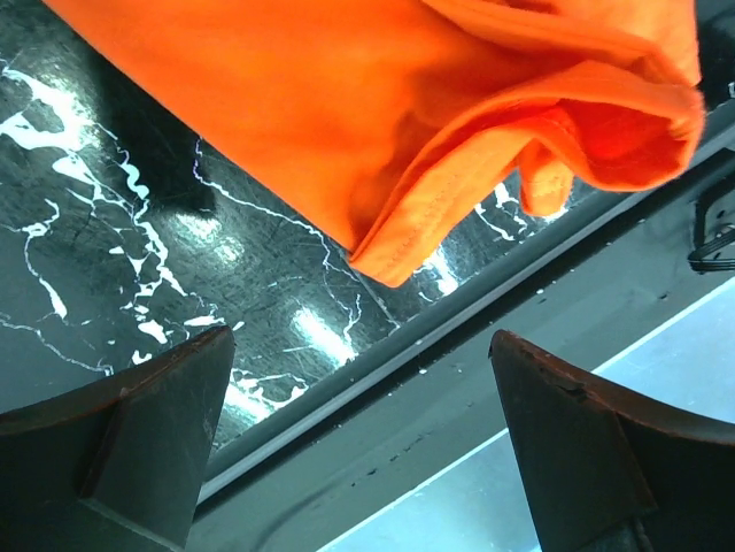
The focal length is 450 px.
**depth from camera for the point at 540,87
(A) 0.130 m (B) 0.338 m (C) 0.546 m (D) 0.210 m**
(A)

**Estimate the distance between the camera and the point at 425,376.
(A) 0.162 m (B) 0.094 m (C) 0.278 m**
(C)

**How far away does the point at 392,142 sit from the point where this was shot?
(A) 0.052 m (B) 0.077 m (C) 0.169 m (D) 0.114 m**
(C)

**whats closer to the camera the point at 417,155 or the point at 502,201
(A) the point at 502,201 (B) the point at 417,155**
(B)

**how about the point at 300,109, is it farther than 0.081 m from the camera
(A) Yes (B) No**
(A)

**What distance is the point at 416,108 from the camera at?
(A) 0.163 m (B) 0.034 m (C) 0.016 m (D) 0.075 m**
(A)

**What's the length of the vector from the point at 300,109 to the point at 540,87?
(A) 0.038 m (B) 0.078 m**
(B)

